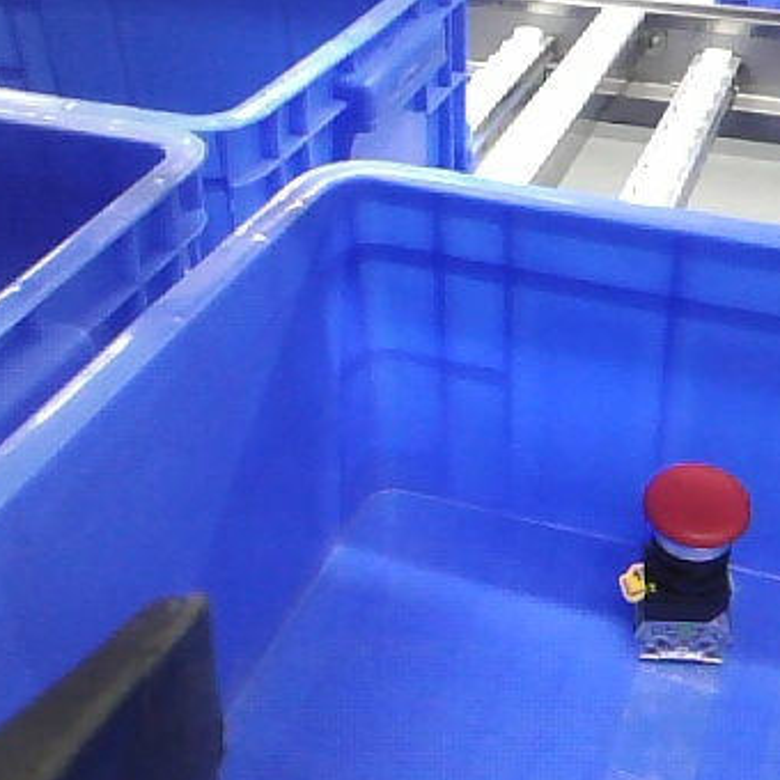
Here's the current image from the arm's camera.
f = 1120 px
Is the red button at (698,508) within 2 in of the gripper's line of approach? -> nope
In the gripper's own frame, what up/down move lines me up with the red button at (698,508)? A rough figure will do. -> down by 11 cm
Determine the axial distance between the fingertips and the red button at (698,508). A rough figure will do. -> 25 cm
